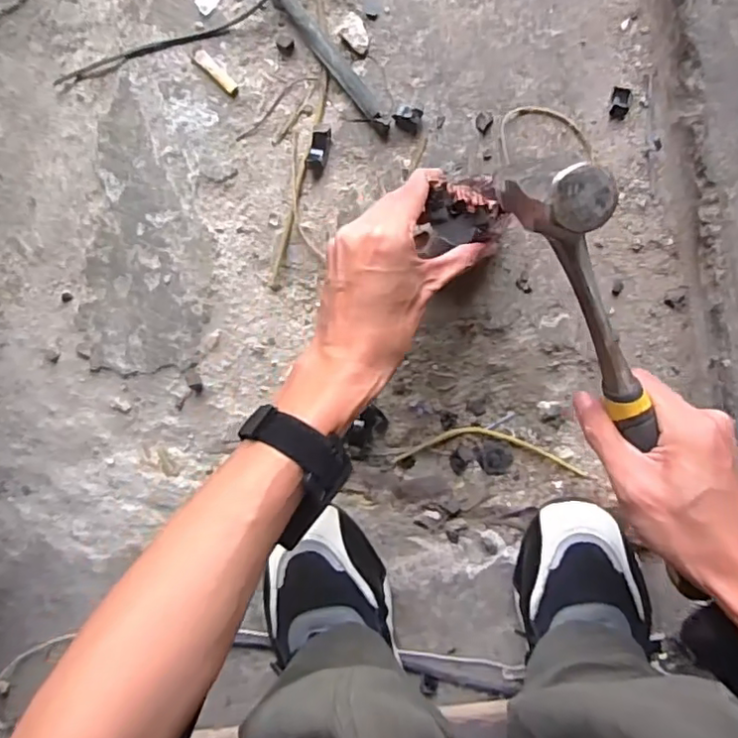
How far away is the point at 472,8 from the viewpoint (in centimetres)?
41.1

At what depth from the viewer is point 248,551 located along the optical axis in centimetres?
32.4

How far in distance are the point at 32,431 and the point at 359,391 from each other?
340 mm

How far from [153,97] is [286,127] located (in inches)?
4.34

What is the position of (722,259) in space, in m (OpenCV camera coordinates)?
(0.259, -0.083, 0.412)

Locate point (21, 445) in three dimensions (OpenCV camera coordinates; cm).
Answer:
(-31.1, 6.3, 53.9)

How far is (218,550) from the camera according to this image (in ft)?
1.040

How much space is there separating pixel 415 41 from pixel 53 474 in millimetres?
483

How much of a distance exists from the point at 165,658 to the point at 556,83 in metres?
0.450

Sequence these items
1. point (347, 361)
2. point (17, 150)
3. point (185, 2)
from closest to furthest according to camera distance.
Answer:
1. point (347, 361)
2. point (185, 2)
3. point (17, 150)

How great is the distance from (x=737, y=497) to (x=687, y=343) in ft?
0.560

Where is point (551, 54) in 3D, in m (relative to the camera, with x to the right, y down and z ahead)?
(0.143, -0.248, 0.418)

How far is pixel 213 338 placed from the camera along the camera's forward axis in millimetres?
498

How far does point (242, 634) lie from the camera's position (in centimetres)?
57.4

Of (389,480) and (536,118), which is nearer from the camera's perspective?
(536,118)

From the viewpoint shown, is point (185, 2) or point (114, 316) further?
point (114, 316)

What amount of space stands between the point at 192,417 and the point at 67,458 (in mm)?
119

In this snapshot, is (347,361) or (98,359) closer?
(347,361)

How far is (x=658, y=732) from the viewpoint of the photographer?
0.259 metres

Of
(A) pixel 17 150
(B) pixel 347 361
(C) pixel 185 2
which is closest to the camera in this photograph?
(B) pixel 347 361

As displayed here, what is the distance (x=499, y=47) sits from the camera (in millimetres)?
418

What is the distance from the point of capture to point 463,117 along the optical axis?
43.3 cm

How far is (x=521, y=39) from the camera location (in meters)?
0.416
